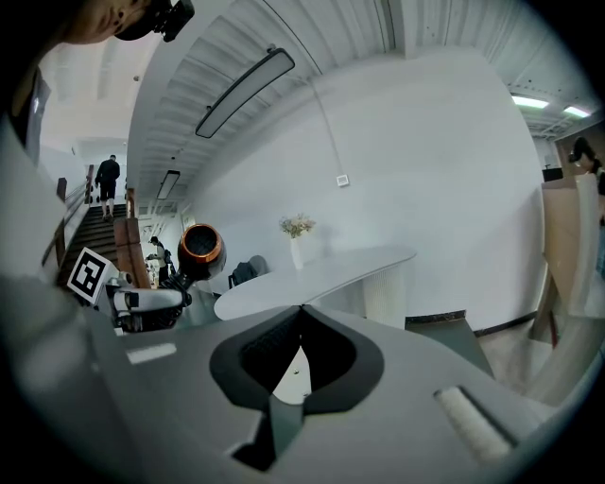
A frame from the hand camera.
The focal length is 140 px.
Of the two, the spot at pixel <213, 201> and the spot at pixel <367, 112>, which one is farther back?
the spot at pixel <213, 201>
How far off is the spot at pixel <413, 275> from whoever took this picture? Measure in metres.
approx. 0.96 m
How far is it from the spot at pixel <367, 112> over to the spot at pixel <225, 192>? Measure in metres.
approx. 2.02 m
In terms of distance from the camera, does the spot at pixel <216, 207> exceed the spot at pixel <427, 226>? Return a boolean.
true
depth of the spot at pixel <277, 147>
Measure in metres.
approx. 1.39 m
